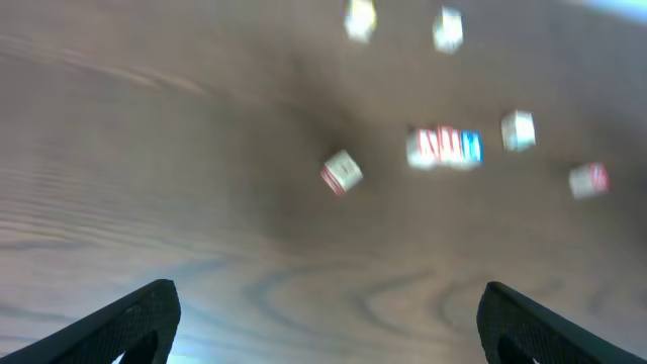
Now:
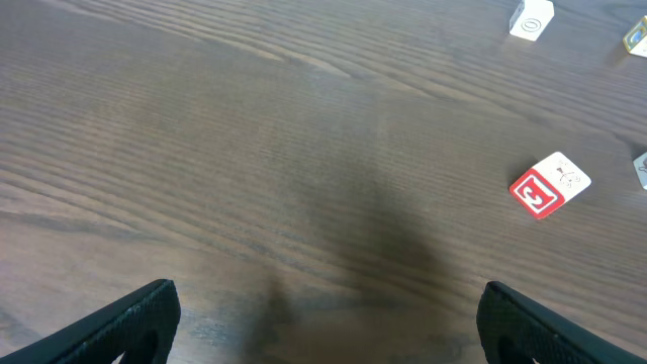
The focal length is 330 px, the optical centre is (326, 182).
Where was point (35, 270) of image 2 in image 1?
[11, 277]
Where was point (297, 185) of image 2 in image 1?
[177, 191]
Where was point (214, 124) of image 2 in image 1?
[108, 152]
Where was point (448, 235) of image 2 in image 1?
[277, 210]
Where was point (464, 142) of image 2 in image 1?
[294, 140]
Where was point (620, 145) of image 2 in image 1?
[401, 127]
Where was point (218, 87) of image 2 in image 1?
[104, 117]
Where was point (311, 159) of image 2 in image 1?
[185, 170]
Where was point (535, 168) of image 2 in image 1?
[326, 164]
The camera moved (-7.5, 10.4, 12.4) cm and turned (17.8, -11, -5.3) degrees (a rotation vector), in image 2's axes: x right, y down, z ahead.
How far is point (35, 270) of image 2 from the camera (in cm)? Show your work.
Same point in image 1: (11, 277)
Lens distortion: small
With the camera's turn undone = (11, 277) rotated by (-17.8, 11, 5.3) degrees = (74, 349)
Parallax in y = 349 - 270 = 79 px
Pixels from centre = 349 - 182 = 167 px
Depth = (focal length * move down - pixels from centre * move ahead) / parallax = (330 * 10.4 - 167 * 12.4) / 79 = (3432 - 2070.8) / 79 = 1361.2 / 79 = 17.2 cm
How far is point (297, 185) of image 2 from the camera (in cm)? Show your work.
Same point in image 1: (177, 191)
Lens distortion: small
With the camera's turn undone = (177, 191) rotated by (-17.8, 11, 5.3) degrees = (238, 283)
Parallax in y = 283 - 185 = 98 px
Pixels from centre = 283 - 182 = 101 px
Depth = (focal length * move down - pixels from centre * move ahead) / parallax = (330 * 10.4 - 101 * 12.4) / 98 = (3432 - 1252.4) / 98 = 2179.6 / 98 = 22.2 cm
